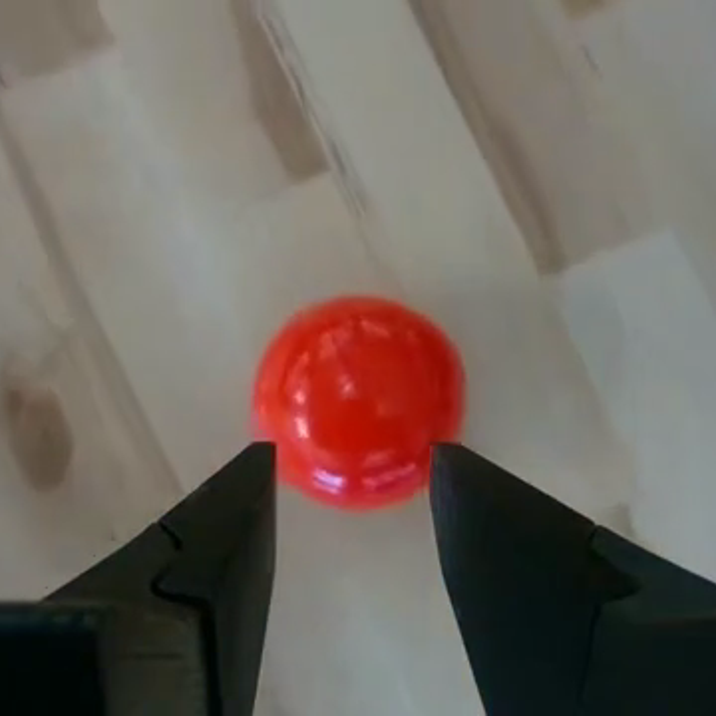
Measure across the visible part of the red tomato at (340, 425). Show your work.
Real size ≈ 4.8 cm
Opposite edges: (302, 490), (410, 309)
Apparent size = √((410 - 302)² + (490 - 309)²) = 211 px
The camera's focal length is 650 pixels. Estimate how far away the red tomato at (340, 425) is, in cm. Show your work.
Distance = focal length · real size / apparent size = 650 · 4.8 / 211 = 14.8 cm
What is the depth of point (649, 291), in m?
0.185
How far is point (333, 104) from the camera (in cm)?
18.6
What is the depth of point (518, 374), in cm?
18.3
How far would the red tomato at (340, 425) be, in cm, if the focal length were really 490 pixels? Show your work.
Distance = focal length · real size / apparent size = 490 · 4.8 / 211 = 11.1 cm
